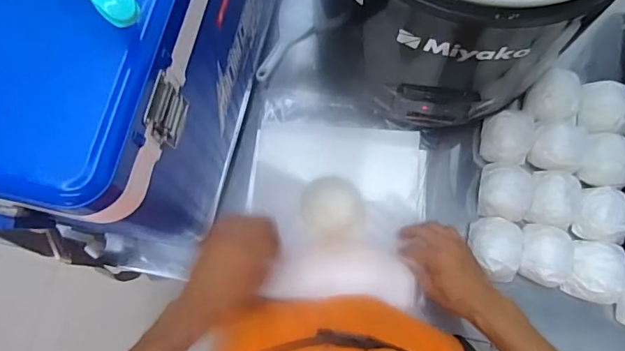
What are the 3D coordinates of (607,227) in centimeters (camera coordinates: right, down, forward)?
(42.0, 7.5, 66.2)

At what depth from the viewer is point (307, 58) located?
2.579ft

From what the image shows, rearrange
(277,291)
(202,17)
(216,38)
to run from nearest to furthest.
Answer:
(202,17) < (216,38) < (277,291)

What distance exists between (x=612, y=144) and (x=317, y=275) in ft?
1.55

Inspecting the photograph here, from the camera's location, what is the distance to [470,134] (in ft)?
2.44

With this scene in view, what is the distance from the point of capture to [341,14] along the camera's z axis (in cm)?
62.8

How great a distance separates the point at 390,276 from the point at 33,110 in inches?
19.49

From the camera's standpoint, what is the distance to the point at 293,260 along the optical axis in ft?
1.99

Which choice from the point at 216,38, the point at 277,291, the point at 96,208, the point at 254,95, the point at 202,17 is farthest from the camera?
the point at 254,95

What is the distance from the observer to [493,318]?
1.739 ft

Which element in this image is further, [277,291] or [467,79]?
[467,79]

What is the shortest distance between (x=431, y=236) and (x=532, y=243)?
180 millimetres

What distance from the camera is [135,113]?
0.37 m

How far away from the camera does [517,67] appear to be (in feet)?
2.07

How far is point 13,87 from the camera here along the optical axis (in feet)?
1.84

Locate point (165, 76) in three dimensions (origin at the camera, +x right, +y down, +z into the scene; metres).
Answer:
(-0.118, -0.080, 0.384)

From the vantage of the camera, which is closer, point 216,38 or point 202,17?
point 202,17

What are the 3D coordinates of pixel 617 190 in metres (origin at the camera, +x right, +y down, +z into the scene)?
(0.444, 0.022, 0.678)

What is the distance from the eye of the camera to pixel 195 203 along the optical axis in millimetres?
574

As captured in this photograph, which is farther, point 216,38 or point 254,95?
point 254,95

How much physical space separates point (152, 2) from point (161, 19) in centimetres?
1.5

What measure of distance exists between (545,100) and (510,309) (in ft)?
1.14

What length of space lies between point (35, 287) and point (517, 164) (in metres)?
2.26
